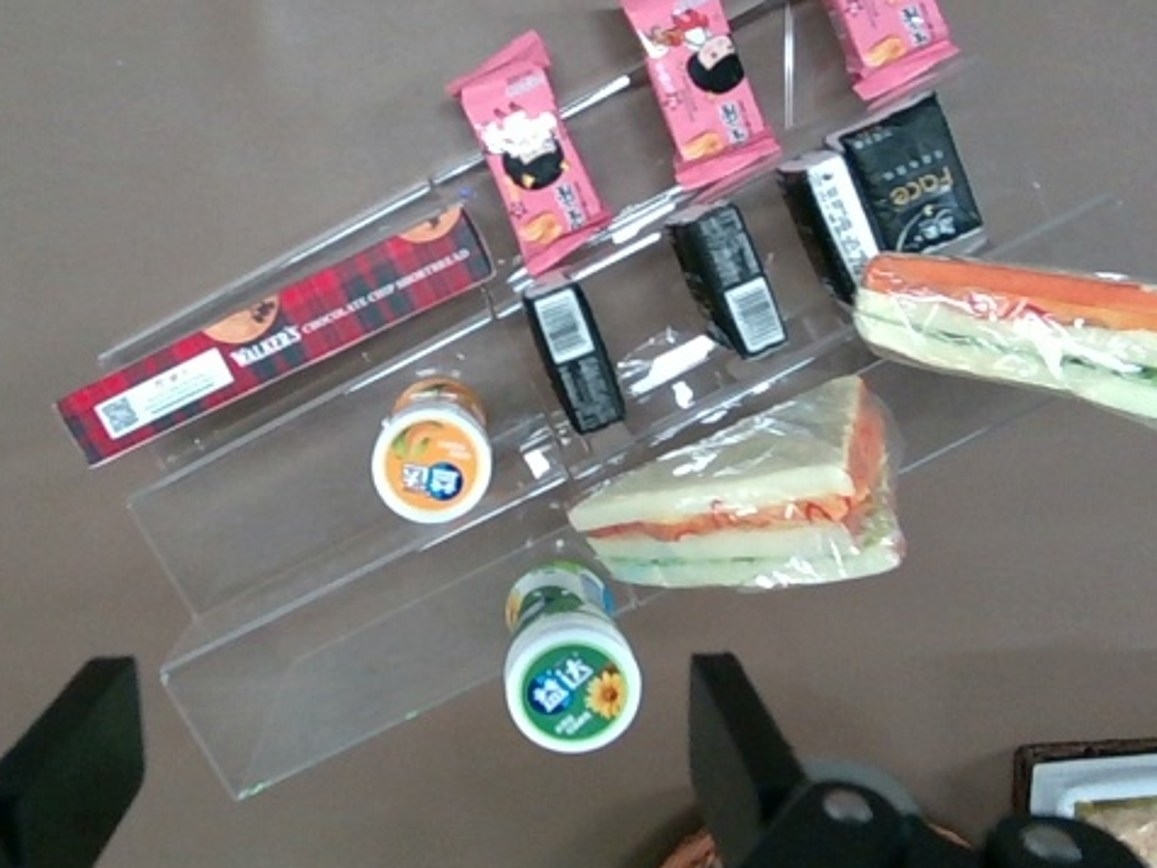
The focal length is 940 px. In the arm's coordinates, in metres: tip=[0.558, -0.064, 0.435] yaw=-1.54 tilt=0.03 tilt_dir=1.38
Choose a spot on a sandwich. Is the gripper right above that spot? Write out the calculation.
Sandwich: at (1143, 351)
Spot straight below the gripper: (489, 342)
Error right in the image ≈ 0.256 m
Error up in the image ≈ 0.020 m
Image right, in the arm's axes = (cos(yaw), sin(yaw)) = (cos(-1.54), sin(-1.54)) = (0.031, -1.000)
Image up, in the arm's axes = (-sin(yaw), cos(yaw)) = (1.000, 0.031)
Move = error right × image right + error up × image up = 0.256 × (0.031, -1.000) + 0.020 × (1.000, 0.031) = (0.028, -0.255) m
New position = tip + move = (0.558, -0.064) + (0.028, -0.255) = (0.586, -0.319) m
Length of the move = √(0.028² + (-0.255)²) = 0.257 m
Lined up (within 0.02 m)? 0.257 ≥ 0.02, so no
